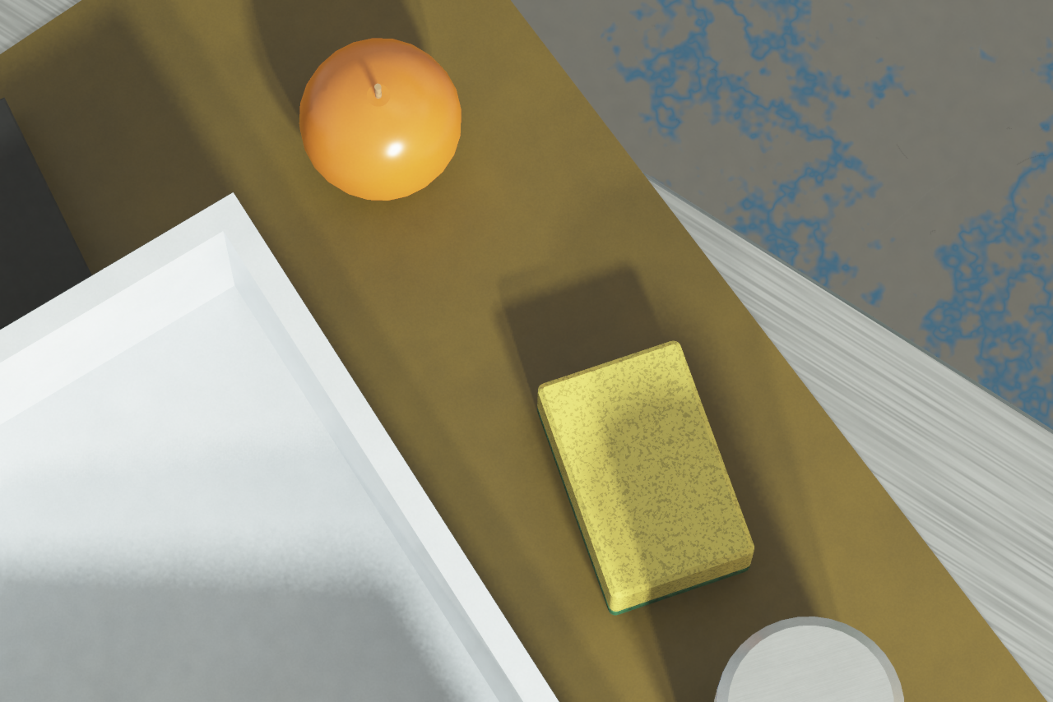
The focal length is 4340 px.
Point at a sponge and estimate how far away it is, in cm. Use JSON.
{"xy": [644, 478], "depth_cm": 162.0}
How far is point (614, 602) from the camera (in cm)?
161.7
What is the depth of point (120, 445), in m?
1.65
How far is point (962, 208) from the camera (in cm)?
238.0
